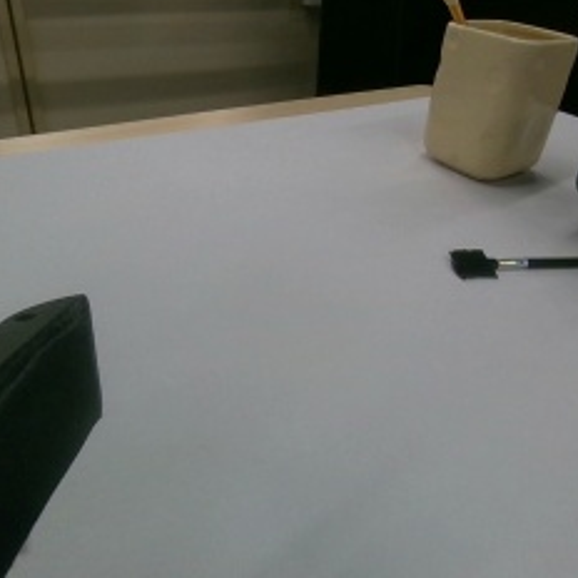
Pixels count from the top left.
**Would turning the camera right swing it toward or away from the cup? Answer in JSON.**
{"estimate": "toward"}

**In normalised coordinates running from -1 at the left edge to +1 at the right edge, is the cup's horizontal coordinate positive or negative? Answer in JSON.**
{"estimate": "positive"}

